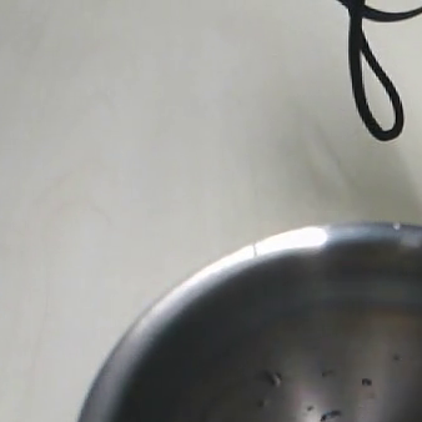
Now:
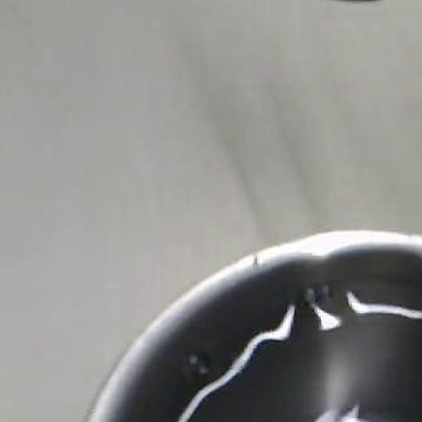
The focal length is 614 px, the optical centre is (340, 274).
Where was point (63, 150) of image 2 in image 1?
[170, 173]
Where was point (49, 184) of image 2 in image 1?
[158, 203]
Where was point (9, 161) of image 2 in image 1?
[122, 179]
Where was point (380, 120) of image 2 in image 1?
out of view
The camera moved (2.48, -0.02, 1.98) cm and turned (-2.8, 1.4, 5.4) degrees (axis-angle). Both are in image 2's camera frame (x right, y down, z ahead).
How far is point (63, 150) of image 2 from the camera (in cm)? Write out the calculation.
Same point in image 1: (170, 173)
Lens distortion: small
Corrected for the turn = (170, 173) rotated by (2.8, -1.4, -5.4) degrees = (142, 159)
Shift in x = 142 - 63 = 79 px
Pixels from centre = 142 - 340 = -198 px
Depth = (focal length * move right - pixels from centre * move ahead) / shift = (614 * 2.48 - (-198) * 1.98) / 79 = (1522.72 - (-392.04)) / 79 = 1914.76 / 79 = 24.2 cm
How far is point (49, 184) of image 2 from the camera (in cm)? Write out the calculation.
Same point in image 1: (158, 203)
Lens distortion: small
Corrected for the turn = (158, 203) rotated by (2.8, -1.4, -5.4) degrees = (133, 190)
Shift in x = 133 - 49 = 84 px
Pixels from centre = 133 - 340 = -207 px
Depth = (focal length * move right - pixels from centre * move ahead) / shift = (614 * 2.48 - (-207) * 1.98) / 84 = (1522.72 - (-409.86)) / 84 = 1932.58 / 84 = 23.0 cm
